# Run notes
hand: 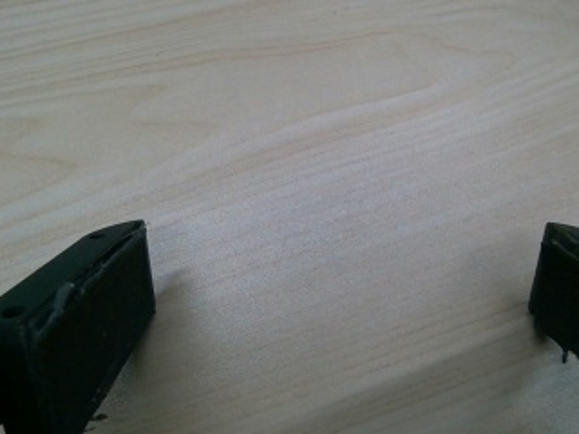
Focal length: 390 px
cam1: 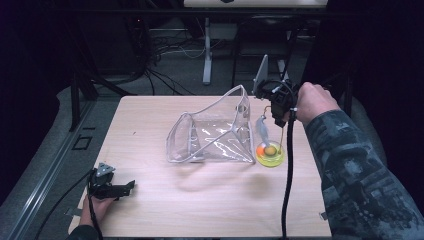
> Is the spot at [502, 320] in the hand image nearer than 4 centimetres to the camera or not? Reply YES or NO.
NO
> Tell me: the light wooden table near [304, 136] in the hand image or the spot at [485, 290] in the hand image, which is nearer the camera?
the spot at [485, 290] in the hand image
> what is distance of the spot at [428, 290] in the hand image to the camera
10.1 centimetres
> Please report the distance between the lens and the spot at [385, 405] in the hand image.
9.0 centimetres
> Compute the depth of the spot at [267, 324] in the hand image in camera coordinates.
9.9 centimetres
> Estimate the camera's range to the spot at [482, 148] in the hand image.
11.9 centimetres
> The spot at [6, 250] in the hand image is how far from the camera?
10.9 centimetres
